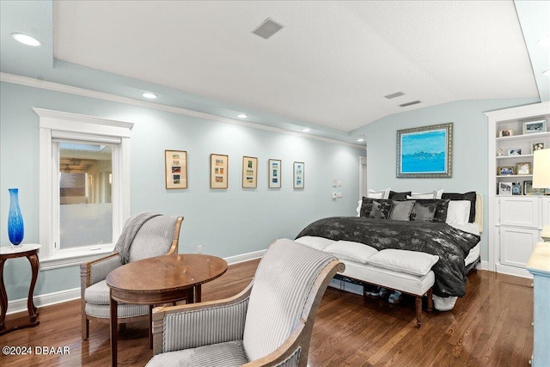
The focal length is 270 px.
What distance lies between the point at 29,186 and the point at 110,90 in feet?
4.32

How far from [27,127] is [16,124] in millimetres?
86

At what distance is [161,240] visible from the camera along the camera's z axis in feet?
8.32

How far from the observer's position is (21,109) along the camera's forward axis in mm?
2742

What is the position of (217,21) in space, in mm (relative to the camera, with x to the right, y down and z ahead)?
(-485, -1379, 2299)

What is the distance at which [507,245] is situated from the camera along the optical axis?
155 inches

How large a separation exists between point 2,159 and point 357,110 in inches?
190

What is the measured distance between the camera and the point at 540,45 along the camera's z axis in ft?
7.72

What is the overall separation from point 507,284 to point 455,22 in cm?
330

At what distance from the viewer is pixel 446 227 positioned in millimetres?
3381

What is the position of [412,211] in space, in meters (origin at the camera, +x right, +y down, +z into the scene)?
(2.05, 0.42, 4.02)

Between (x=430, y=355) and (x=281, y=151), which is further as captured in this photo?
(x=281, y=151)

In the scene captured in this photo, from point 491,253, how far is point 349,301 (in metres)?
2.67

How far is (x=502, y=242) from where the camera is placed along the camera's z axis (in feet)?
13.1

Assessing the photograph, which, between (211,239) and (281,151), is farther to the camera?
(281,151)

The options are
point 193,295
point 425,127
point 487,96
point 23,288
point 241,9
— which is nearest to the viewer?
point 193,295

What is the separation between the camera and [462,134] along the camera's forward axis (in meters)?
4.47

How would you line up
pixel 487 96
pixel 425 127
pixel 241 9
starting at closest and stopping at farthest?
pixel 241 9
pixel 487 96
pixel 425 127

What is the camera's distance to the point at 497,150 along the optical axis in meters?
4.16

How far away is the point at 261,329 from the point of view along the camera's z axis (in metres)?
1.23

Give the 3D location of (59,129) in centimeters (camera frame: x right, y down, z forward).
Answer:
(-232, -58, 291)

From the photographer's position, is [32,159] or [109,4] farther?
[32,159]

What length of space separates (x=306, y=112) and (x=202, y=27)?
2592mm
